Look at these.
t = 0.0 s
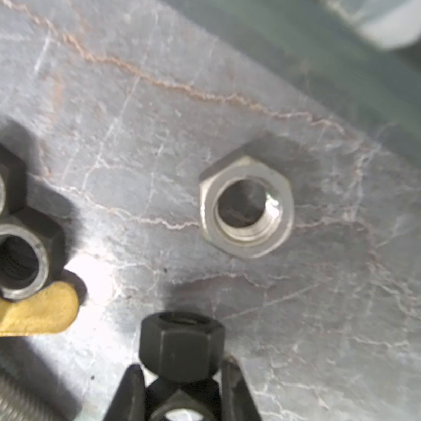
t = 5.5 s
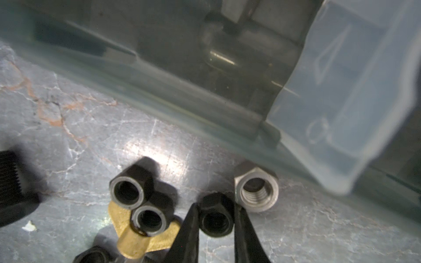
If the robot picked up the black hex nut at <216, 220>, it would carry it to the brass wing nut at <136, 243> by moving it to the left in the frame.
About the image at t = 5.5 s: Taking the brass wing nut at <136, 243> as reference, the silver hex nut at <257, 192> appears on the right side in the photo.
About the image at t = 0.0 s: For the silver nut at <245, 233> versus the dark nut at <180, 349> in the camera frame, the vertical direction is up.
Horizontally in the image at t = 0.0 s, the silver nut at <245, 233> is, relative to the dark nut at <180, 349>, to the right.
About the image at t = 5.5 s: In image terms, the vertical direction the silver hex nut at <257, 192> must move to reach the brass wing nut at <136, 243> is down.
